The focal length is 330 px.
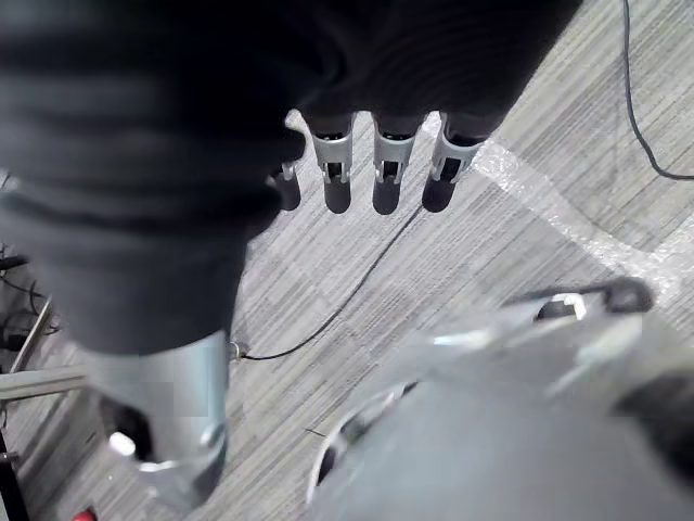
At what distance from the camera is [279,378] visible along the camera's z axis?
72.4 cm

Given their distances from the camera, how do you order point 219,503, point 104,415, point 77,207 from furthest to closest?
1. point 219,503
2. point 104,415
3. point 77,207

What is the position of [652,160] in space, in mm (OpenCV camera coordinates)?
(490, -177, 504)

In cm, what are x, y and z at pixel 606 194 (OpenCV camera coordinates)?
(43.2, -12.6, 52.5)

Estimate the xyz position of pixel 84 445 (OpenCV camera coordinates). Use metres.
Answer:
(-0.765, 0.519, 0.976)

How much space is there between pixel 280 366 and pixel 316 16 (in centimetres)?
73.1

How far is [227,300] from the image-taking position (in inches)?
2.68

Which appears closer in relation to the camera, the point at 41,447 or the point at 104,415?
the point at 104,415

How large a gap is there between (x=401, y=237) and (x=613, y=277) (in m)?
0.343

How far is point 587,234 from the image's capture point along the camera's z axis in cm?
53.0

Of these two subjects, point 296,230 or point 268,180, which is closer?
point 268,180

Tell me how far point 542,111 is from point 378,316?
466 mm

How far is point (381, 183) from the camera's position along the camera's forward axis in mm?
163

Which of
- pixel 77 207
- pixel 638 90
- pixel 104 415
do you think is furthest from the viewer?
pixel 638 90

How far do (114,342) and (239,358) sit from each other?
2.482ft

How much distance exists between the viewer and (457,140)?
11.8 centimetres

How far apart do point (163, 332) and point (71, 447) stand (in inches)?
52.56

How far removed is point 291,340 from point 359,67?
69.2 cm

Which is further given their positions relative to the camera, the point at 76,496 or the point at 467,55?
the point at 76,496

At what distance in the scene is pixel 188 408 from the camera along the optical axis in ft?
0.232

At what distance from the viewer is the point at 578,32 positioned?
55.4 cm

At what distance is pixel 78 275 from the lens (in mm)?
53

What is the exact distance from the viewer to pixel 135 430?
0.070m
